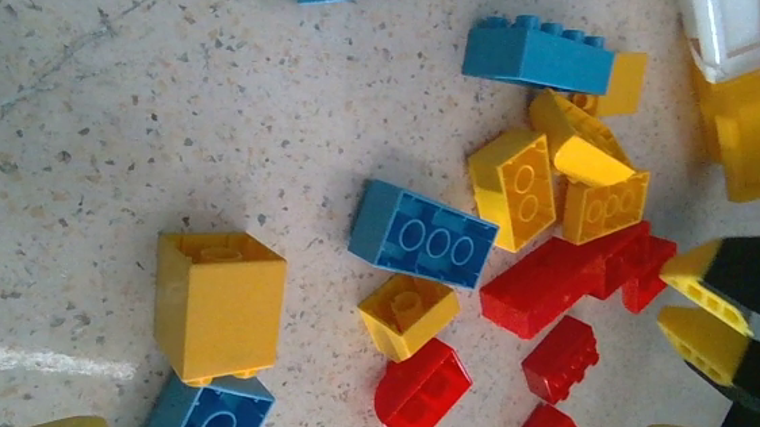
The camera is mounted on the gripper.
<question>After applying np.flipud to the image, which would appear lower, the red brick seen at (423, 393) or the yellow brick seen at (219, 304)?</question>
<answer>the yellow brick</answer>
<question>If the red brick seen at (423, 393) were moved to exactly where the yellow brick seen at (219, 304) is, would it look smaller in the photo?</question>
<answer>no</answer>
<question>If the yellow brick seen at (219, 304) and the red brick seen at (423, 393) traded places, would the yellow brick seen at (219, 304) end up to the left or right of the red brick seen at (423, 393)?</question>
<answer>right</answer>
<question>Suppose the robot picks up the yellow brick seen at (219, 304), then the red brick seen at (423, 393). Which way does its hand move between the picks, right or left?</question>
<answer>right</answer>
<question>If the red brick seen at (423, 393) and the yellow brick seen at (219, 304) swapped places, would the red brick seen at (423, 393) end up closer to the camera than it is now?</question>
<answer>yes</answer>
